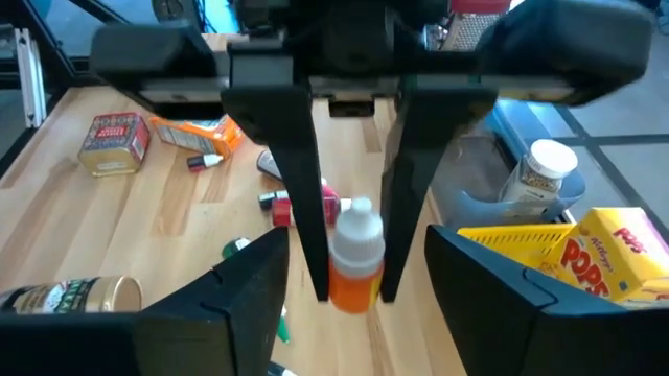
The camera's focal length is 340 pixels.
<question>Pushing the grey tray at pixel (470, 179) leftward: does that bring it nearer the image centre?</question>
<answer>Yes</answer>
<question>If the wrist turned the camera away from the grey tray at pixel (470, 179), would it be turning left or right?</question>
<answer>Left</answer>
